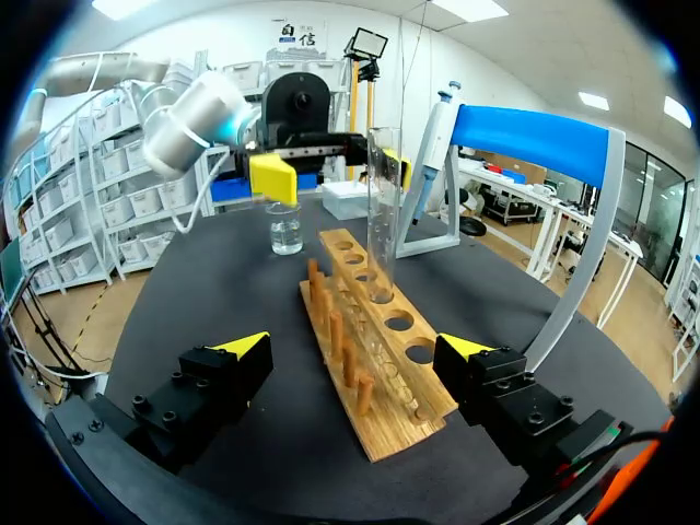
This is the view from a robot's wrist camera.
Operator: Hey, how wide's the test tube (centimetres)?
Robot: 1.8
